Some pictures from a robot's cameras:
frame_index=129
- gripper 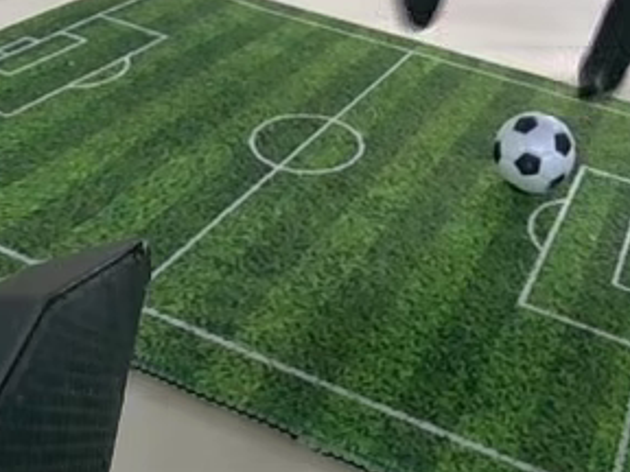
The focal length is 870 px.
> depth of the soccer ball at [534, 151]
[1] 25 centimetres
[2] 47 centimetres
[1]
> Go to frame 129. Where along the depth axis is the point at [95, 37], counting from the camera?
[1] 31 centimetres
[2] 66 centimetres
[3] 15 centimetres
[1]
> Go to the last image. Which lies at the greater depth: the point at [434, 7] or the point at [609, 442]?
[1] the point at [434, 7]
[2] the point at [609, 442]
[1]
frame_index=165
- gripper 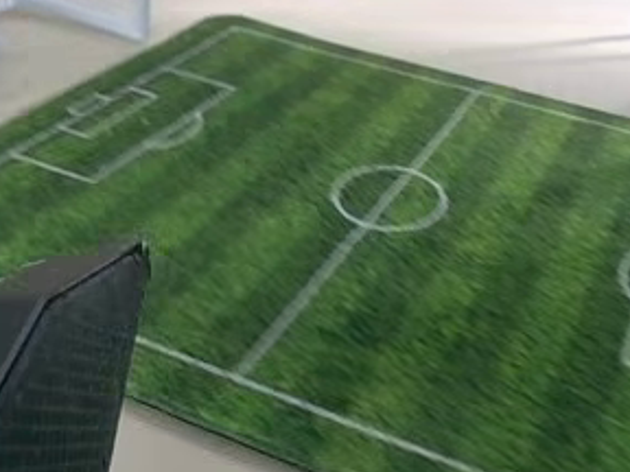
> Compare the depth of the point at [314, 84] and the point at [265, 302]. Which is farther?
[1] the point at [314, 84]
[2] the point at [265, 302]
[1]
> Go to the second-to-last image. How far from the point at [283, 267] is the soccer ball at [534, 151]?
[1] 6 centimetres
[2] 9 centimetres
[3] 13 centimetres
[2]
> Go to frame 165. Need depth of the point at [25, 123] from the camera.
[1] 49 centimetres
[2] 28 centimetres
[2]
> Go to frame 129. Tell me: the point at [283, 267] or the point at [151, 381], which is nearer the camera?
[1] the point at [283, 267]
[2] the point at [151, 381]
[2]
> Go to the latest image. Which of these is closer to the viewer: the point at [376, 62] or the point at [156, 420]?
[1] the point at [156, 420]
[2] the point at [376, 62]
[1]
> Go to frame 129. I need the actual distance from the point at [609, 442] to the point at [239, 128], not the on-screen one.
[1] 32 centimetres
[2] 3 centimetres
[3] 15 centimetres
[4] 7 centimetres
[3]
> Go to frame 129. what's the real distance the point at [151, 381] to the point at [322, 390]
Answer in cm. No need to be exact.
4 centimetres.
